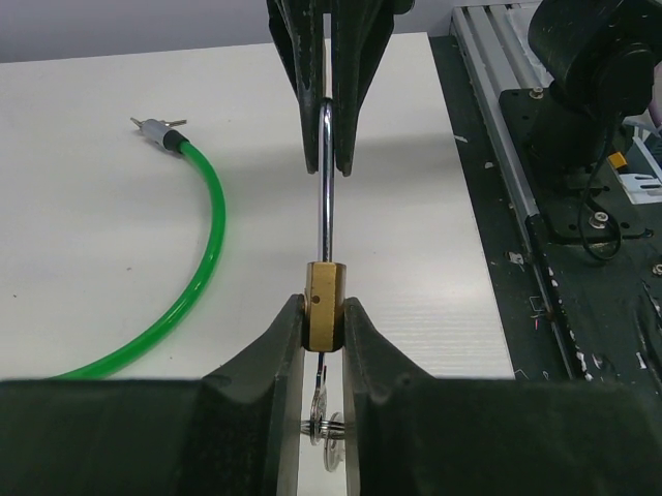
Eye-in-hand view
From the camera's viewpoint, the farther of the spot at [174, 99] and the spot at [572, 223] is the spot at [174, 99].
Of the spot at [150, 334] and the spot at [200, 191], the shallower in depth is the spot at [150, 334].
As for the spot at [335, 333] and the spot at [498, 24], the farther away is the spot at [498, 24].
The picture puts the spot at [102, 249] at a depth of 35.2 cm.
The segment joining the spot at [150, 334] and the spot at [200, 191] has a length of 15.2 cm.
